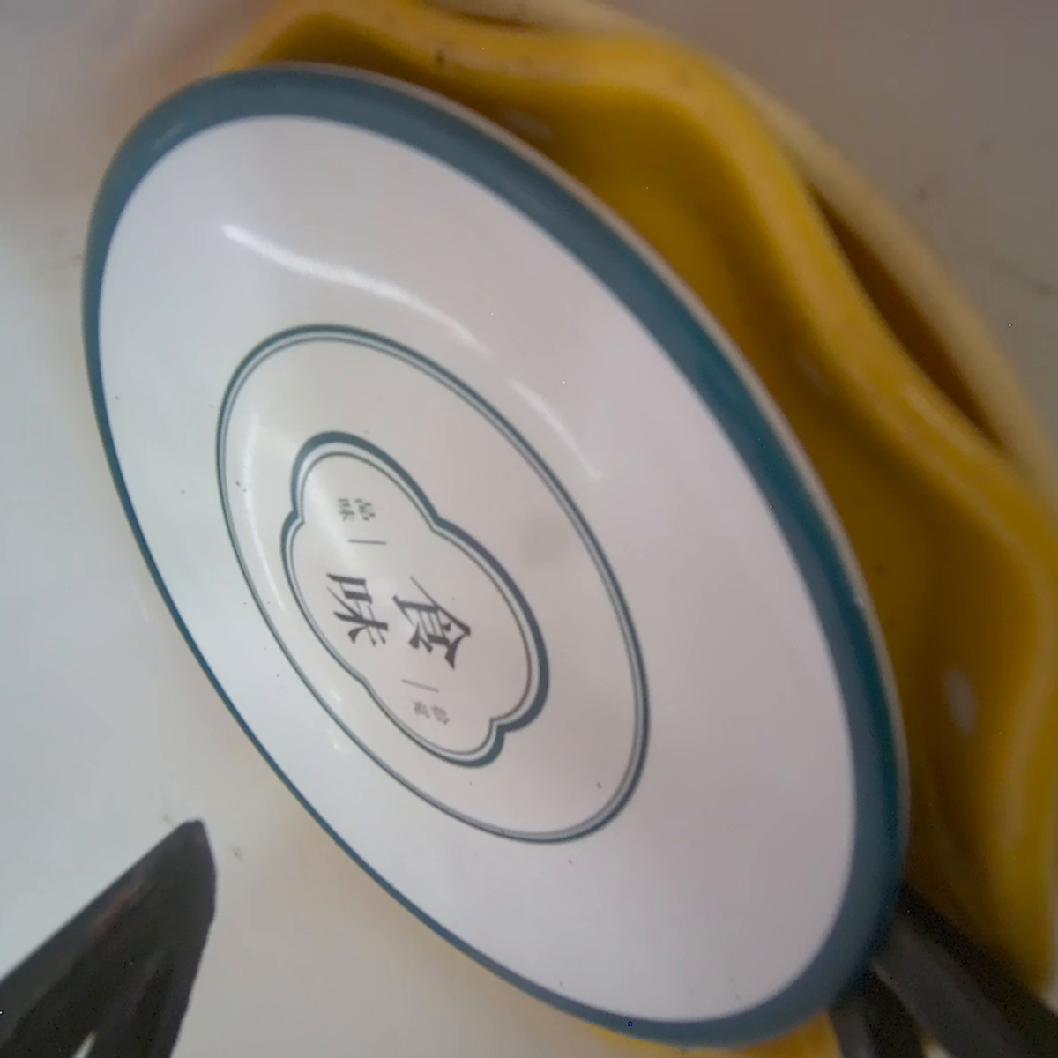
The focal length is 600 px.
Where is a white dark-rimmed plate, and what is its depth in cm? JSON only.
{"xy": [481, 516], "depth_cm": 9.0}
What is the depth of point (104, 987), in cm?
7.4
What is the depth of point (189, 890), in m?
0.096
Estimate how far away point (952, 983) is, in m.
0.061
